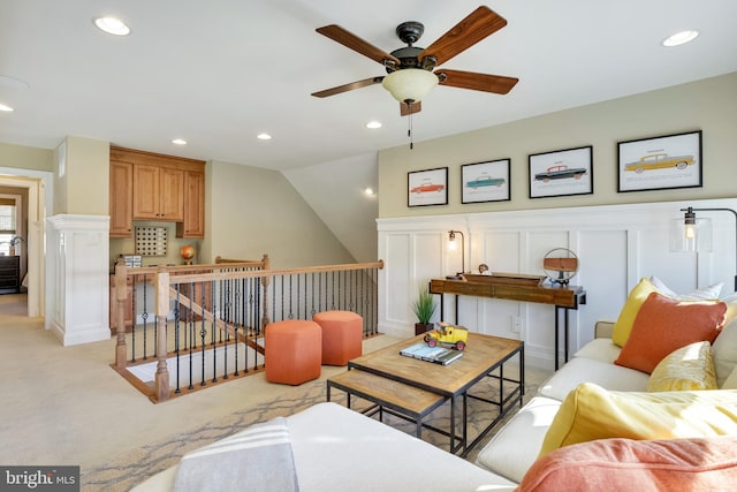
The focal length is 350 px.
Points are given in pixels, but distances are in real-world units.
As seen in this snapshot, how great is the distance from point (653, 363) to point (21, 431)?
3.71m

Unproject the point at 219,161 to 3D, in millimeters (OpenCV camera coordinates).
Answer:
(-2262, -1275, 5375)

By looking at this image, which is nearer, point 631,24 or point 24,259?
point 631,24

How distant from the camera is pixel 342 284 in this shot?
7.37m

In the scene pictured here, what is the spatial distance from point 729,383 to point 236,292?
3.55 metres

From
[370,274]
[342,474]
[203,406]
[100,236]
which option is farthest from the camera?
[370,274]

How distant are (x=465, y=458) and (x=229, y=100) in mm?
3175

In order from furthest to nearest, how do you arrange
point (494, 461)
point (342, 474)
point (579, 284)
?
point (579, 284) > point (494, 461) > point (342, 474)

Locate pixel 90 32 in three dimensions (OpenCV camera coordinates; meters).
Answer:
(-1.61, -1.23, 2.05)

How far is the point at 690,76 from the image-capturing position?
8.61ft

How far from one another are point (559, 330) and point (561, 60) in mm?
2288

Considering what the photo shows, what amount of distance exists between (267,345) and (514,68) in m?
2.82

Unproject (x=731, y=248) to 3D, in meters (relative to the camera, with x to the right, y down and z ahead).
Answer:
(2.63, 0.02, 2.56)

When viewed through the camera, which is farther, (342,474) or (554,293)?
(554,293)

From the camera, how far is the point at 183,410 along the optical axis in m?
2.50

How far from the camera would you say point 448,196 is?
13.3 feet

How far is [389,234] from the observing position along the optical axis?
460cm

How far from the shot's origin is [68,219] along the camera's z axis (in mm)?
3998

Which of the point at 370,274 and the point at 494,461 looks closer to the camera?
the point at 494,461

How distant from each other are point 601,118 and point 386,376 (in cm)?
290

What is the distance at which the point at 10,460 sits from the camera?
1.94 m

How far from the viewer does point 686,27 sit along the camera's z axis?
201 centimetres

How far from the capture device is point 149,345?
4219 mm
